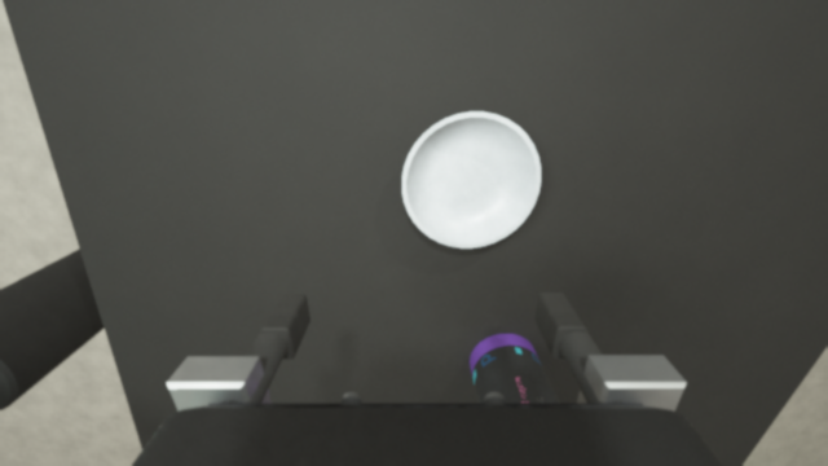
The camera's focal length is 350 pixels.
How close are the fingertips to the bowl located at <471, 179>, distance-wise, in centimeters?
From the end effector fingertips to the bowl located at <471, 179> it is 13.9 cm.
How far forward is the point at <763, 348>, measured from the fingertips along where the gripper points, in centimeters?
The approach-axis offset between the TCP and the point at <763, 348> is 14.6 cm.
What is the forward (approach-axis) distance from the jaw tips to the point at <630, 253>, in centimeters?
The approach-axis offset between the TCP and the point at <630, 253> is 14.2 cm.
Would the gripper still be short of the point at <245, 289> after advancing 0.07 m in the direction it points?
yes
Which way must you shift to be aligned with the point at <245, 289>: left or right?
Relative to my fingers, the point at <245, 289> is on my left.
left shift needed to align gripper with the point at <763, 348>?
no
